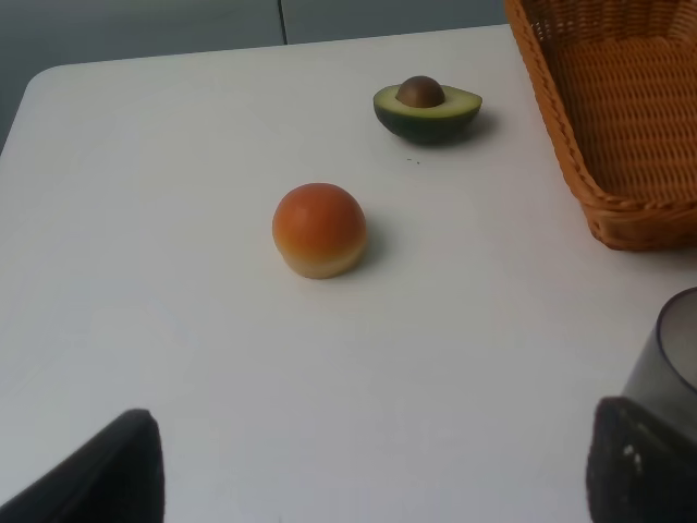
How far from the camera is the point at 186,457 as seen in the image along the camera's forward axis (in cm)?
39.2

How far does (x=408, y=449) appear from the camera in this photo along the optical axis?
391mm

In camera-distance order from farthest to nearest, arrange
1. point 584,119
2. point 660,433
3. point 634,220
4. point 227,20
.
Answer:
point 227,20 → point 584,119 → point 634,220 → point 660,433

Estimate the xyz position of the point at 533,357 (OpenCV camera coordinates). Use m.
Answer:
(0.115, 0.059, 0.426)

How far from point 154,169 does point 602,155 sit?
0.357 m

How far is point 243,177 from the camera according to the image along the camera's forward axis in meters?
0.536

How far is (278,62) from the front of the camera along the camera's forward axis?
63.1cm

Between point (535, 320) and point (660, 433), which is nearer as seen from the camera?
point (660, 433)

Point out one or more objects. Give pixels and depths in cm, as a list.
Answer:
- basket [610, 131]: 52.6 cm
- cup [674, 347]: 33.5 cm

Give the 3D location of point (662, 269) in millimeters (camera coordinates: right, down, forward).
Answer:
(214, 3, 464)

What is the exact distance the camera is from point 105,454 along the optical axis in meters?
0.099

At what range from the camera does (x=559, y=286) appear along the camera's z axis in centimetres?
46.0

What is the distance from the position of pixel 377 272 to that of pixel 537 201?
0.141 meters

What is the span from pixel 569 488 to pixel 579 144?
270mm

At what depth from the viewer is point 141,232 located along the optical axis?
19.77 inches

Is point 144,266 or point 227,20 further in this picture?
point 227,20

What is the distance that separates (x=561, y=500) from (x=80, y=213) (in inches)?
15.64

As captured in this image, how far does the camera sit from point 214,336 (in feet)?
1.454
